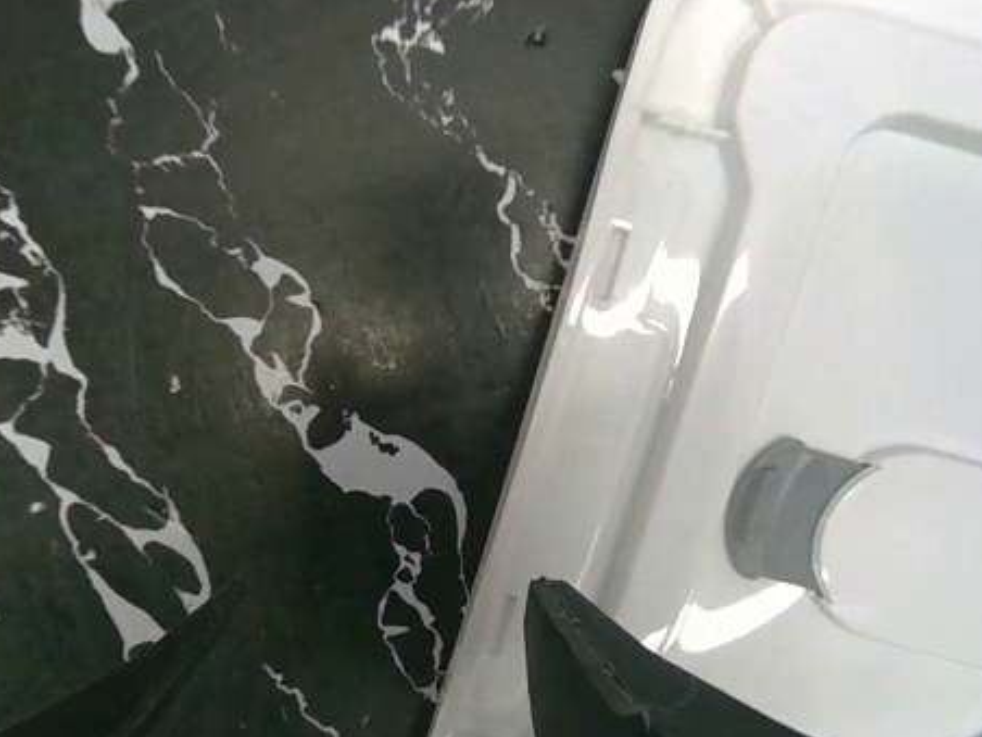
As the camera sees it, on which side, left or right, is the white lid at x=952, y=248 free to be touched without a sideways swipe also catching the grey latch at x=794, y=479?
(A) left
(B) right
B

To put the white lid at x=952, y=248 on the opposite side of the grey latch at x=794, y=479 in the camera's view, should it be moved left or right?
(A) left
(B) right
A

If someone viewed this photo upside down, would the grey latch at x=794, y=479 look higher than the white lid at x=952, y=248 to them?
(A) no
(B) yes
B

